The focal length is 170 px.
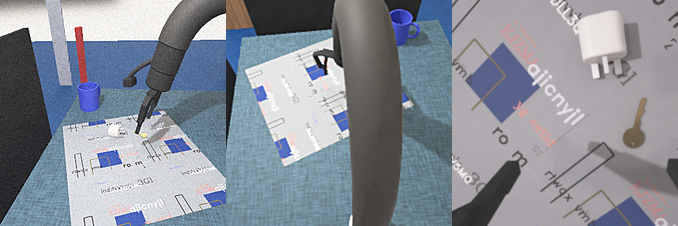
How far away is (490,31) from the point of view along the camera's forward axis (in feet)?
0.67

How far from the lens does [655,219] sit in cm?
17.0

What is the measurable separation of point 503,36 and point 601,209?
8.61 inches

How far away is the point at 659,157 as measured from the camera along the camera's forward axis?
0.539ft

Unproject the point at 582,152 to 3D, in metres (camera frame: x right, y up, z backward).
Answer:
(0.020, -0.044, -0.187)

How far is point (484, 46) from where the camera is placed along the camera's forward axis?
208mm

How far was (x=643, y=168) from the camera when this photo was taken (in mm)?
170

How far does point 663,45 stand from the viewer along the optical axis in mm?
155

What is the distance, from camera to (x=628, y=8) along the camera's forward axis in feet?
0.53

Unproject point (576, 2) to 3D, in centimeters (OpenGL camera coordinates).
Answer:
(1.2, 10.9, -17.6)

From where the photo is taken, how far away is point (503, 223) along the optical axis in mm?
224

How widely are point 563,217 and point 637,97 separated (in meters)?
0.16

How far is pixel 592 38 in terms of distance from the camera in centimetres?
14.3

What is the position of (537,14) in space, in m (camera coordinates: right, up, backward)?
(-0.027, 0.100, -0.188)
